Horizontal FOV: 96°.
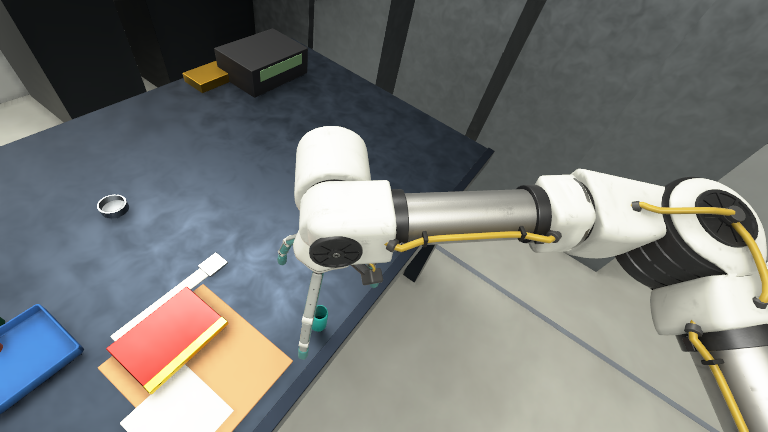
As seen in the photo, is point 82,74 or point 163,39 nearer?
point 82,74

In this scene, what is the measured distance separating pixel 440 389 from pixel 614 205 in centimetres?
133.5

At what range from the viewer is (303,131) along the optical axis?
1036mm

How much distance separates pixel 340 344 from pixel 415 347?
95.4 centimetres

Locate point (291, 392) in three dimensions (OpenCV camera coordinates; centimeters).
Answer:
(-16.0, 30.5, 60.3)

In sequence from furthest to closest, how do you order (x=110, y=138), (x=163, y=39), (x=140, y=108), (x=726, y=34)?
(x=163, y=39) > (x=726, y=34) > (x=140, y=108) > (x=110, y=138)

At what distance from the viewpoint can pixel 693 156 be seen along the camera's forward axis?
142.5cm

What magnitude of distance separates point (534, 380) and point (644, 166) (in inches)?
41.97

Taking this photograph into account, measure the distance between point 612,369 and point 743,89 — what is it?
125.8cm

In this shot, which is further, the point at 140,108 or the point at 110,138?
the point at 140,108

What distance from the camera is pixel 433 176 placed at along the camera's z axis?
1023 millimetres

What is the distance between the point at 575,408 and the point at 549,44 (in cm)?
156.2

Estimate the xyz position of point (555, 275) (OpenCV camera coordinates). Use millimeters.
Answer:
(951, 330, 1936)

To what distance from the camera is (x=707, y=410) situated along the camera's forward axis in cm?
161.4

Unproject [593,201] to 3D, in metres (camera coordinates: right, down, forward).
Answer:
(0.198, -0.014, 0.330)

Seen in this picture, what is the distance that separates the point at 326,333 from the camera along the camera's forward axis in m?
0.681

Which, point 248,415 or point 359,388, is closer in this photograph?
point 248,415

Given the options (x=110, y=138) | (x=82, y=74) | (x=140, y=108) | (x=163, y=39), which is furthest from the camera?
(x=163, y=39)

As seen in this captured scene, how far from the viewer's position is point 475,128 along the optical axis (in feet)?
7.049

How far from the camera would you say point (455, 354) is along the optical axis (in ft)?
5.085

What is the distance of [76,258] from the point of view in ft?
2.227

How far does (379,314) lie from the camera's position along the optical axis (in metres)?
1.598

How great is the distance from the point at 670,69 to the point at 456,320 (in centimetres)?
131.9
